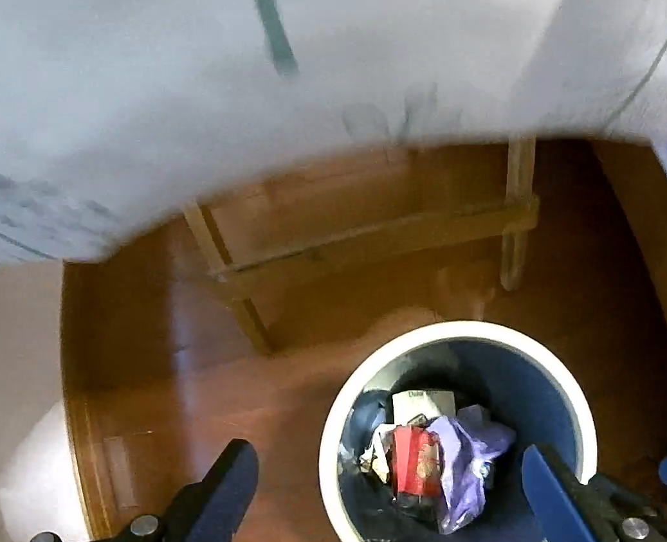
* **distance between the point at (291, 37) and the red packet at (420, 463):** 42.5 cm
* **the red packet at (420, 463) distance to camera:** 39.3 cm
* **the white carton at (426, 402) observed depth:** 44.2 cm
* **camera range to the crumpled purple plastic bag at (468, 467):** 36.6 cm
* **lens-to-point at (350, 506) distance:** 30.3 cm
